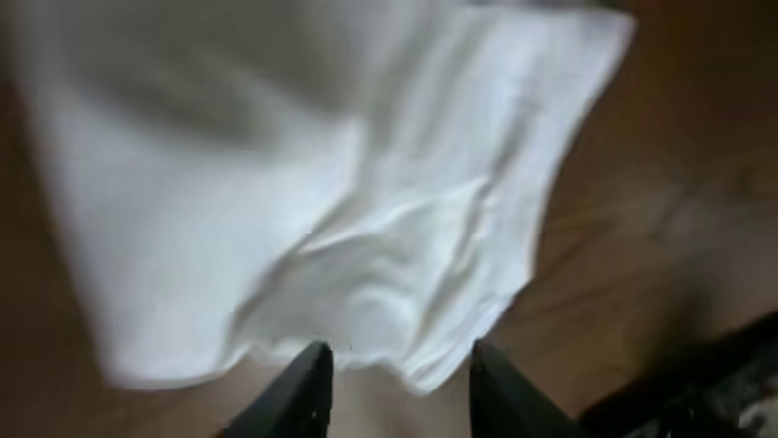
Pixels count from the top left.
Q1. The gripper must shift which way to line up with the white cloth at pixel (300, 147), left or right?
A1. left

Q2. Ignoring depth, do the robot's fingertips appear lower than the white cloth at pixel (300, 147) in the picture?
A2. yes

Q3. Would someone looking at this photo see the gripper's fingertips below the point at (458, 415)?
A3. no

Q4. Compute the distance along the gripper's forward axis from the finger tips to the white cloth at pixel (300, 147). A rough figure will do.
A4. 13cm

